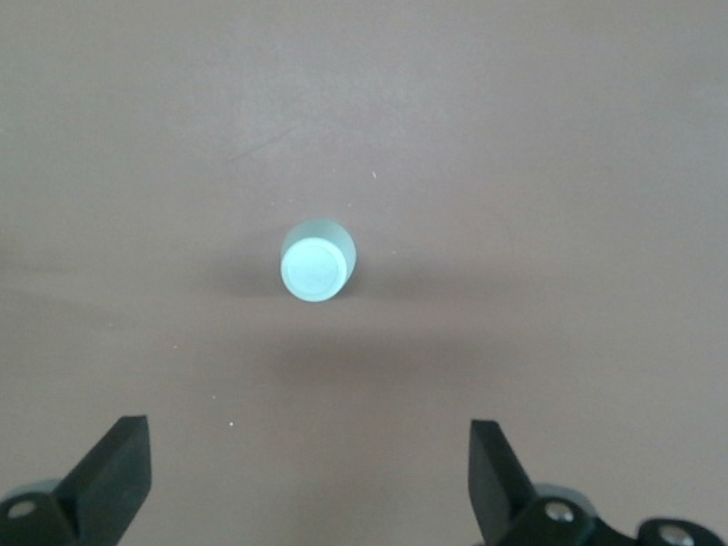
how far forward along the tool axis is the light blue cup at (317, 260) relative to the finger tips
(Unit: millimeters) 303 mm
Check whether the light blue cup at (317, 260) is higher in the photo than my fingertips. yes
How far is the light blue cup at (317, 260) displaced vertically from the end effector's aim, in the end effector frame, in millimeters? 3 mm up
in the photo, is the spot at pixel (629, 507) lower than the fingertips yes
